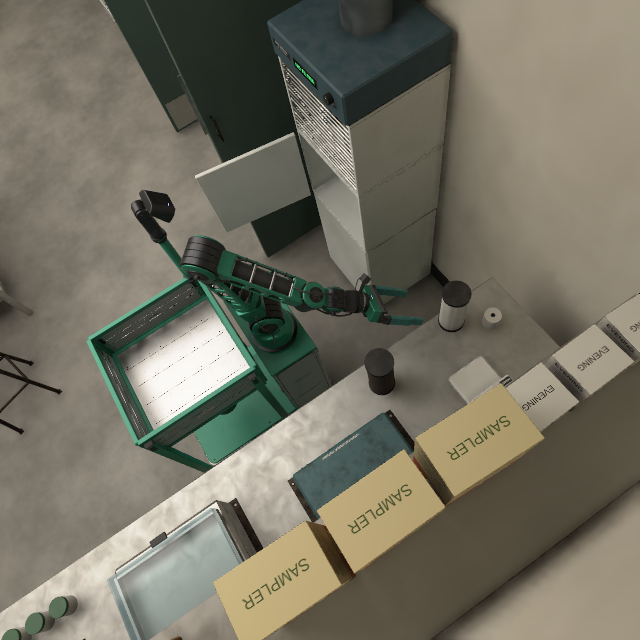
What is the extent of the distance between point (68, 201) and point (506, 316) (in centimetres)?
300.3

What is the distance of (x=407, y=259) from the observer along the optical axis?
256.3 centimetres

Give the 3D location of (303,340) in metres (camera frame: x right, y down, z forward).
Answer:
(-0.063, 0.079, 1.985)

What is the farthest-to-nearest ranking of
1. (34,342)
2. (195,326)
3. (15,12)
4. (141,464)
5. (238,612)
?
(15,12), (34,342), (141,464), (195,326), (238,612)

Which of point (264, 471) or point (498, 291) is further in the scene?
point (498, 291)

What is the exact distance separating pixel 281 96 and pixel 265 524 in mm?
1694

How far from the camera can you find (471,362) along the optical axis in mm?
1695

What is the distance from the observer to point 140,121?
3.693 m

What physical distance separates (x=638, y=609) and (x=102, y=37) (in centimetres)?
489.7

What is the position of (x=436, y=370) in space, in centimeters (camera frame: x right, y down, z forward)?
(39.0, 16.9, 173.3)

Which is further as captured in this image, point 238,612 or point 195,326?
point 195,326

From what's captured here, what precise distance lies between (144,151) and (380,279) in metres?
2.053

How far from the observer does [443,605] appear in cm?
90.5

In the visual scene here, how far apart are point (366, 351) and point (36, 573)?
1974 mm

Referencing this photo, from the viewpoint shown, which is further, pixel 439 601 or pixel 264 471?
pixel 264 471

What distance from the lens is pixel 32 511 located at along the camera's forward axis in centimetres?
267.4

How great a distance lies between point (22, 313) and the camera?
10.434 ft

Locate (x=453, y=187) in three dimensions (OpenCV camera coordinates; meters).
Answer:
(0.542, -0.538, 2.105)

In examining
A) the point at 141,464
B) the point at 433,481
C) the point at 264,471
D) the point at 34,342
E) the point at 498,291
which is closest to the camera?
the point at 433,481

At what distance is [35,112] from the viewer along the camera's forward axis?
3898mm

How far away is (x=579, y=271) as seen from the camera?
1.690 m

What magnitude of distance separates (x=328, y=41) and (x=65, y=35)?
3680 millimetres

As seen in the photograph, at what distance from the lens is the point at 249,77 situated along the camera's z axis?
6.701ft
